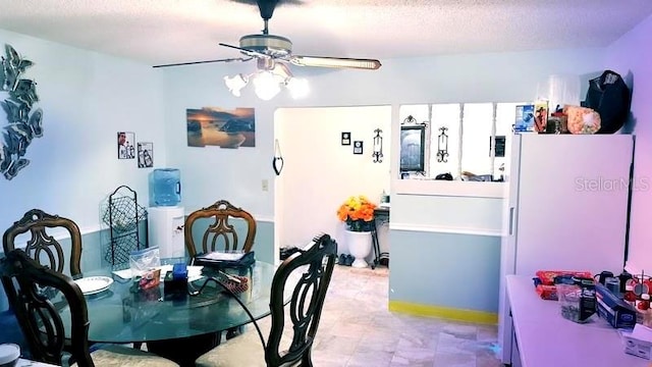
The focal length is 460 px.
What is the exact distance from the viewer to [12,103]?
310cm

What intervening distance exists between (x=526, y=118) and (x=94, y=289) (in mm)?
2746

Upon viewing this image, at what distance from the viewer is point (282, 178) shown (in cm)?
578

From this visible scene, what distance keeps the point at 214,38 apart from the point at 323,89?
1.15m

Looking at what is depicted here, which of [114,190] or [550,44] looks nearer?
[550,44]

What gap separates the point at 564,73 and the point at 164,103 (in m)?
3.50

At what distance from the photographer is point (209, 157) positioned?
4469mm

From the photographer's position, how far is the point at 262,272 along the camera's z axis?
108 inches

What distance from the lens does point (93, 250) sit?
150 inches

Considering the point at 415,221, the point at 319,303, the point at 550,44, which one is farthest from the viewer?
the point at 415,221

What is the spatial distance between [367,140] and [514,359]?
3074mm

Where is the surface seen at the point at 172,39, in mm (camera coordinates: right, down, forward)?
(-1065, -1001, 3225)

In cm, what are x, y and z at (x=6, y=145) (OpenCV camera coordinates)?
(-212, -25, 309)

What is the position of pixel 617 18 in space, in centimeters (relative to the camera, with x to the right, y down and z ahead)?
(164, -92, 260)

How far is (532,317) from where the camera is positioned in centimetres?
199

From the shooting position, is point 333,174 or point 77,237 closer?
point 77,237

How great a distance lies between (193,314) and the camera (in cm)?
208

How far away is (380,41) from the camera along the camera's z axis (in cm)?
321

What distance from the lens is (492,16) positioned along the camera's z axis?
259 cm

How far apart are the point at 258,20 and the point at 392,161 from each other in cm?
171

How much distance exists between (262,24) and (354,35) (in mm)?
605

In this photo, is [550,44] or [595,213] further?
[550,44]

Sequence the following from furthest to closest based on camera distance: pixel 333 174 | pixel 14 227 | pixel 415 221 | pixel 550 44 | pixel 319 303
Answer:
1. pixel 333 174
2. pixel 415 221
3. pixel 550 44
4. pixel 14 227
5. pixel 319 303
